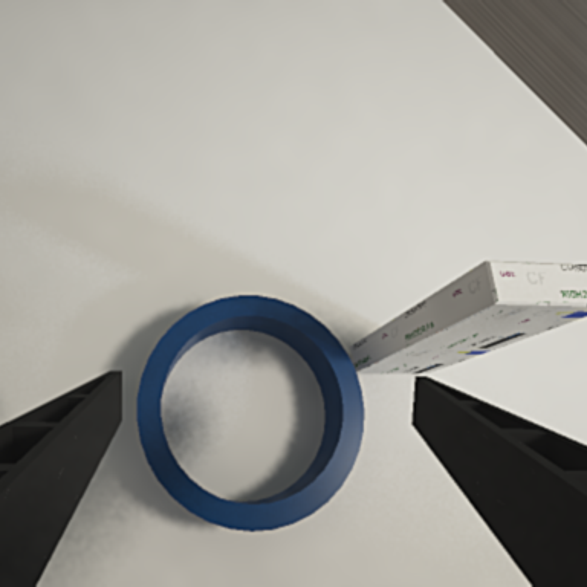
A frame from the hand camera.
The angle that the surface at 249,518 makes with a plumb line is 90°.
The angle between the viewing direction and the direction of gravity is 25°.
